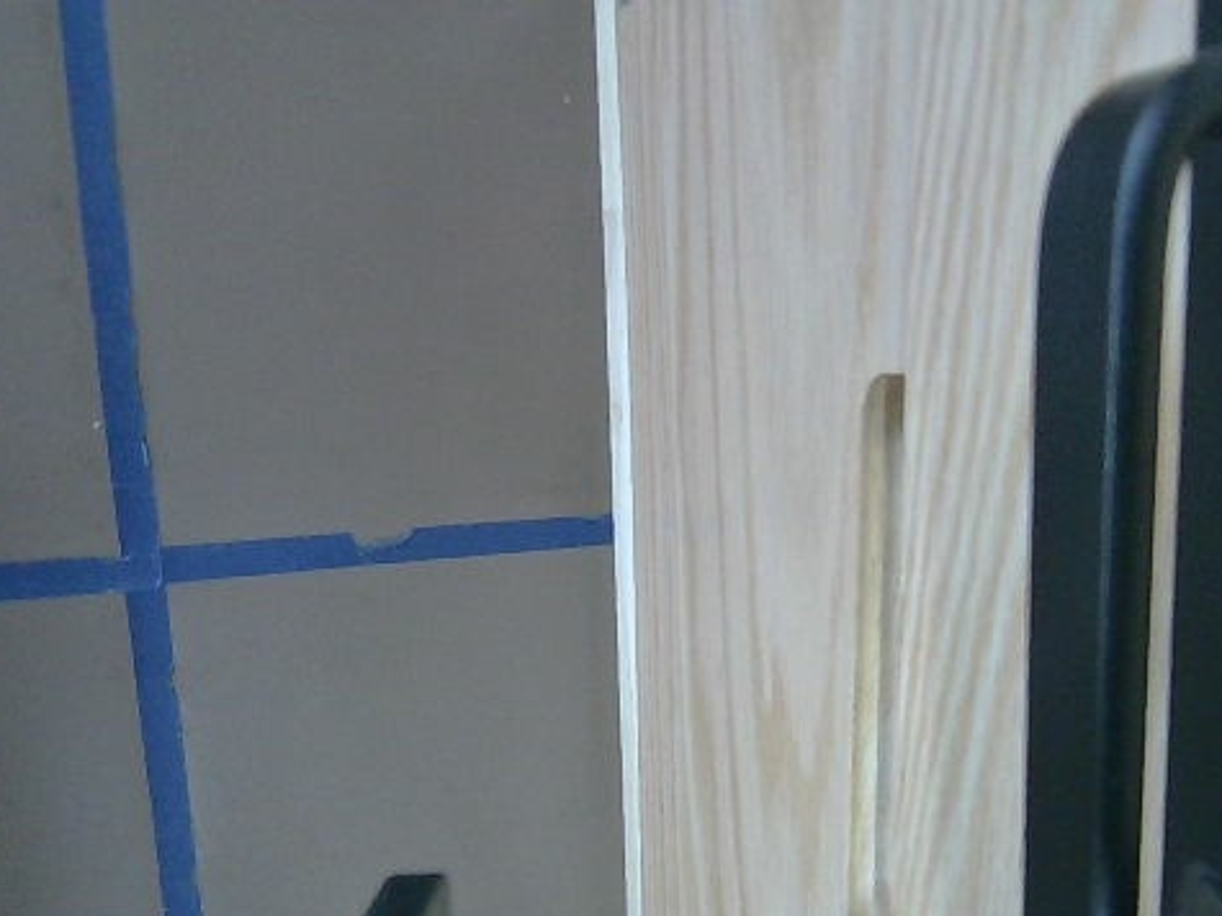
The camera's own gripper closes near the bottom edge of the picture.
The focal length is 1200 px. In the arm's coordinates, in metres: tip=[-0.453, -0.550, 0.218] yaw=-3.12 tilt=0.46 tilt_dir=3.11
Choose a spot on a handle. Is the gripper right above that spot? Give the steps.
Handle: pixel (1125, 153)
Spot straight below the gripper: (445, 598)
Gap right in the picture ≈ 0.021 m
Gap up in the picture ≈ 0.091 m
Picture right, in the arm's axes = (cos(yaw), sin(yaw)) = (cos(-3.12), sin(-3.12)) = (-1.000, -0.022)
Picture up, in the arm's axes = (-sin(yaw), cos(yaw)) = (0.022, -1.000)
Move = gap right × picture right + gap up × picture up = 0.021 × (-1.000, -0.022) + 0.091 × (0.022, -1.000) = (-0.019, -0.091) m
Target = tip + move = (-0.453, -0.550) + (-0.019, -0.091) = (-0.472, -0.641) m
Length of the move = √((-0.019)² + (-0.091)²) = 0.093 m
Lined up (within 0.02 m)? 0.093 ≥ 0.02, so no
